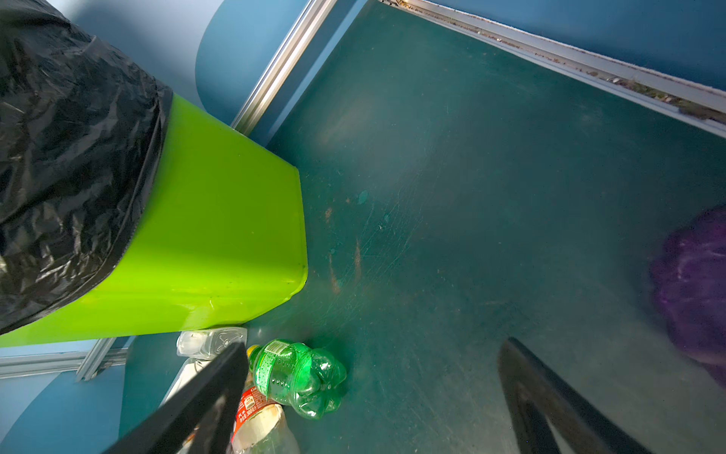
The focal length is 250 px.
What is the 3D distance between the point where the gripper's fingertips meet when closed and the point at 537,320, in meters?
0.187

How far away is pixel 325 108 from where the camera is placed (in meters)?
0.491

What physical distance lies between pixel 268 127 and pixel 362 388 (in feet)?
1.679

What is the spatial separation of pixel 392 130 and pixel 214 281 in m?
0.290

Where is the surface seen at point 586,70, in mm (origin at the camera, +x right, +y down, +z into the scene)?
(239, -138, 271)

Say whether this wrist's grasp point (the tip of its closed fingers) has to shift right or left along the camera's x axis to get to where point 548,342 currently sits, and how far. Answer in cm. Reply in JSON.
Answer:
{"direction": "right", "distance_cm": 14.7}

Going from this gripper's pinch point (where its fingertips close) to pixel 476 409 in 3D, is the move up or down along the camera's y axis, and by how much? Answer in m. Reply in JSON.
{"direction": "down", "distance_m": 0.110}

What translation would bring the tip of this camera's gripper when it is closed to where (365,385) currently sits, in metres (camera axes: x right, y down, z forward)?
(0.003, 0.135, 0.190)

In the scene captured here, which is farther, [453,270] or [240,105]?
[240,105]

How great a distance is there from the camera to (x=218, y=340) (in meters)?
0.403

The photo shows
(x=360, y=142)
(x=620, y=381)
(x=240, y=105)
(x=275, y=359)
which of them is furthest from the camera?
(x=240, y=105)

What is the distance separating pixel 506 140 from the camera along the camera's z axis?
0.865 ft

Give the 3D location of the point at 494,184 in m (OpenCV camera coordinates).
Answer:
(0.133, -0.023, 0.259)

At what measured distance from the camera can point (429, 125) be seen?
1.083ft

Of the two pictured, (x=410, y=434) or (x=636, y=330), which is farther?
(x=410, y=434)

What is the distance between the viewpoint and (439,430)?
229mm

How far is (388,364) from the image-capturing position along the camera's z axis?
0.902 ft

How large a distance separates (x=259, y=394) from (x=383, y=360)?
178 mm

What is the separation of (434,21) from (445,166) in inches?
8.85

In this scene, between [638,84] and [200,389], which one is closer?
[200,389]

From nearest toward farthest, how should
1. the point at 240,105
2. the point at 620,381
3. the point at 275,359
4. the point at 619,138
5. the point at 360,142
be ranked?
the point at 620,381, the point at 619,138, the point at 275,359, the point at 360,142, the point at 240,105

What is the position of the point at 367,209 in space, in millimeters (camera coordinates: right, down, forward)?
(5, 0, 355)

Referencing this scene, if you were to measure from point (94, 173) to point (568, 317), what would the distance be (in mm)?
408

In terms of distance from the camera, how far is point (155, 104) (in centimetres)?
29.7

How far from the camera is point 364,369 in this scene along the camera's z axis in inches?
11.45

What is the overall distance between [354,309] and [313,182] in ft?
0.727

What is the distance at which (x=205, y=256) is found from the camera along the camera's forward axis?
275 millimetres
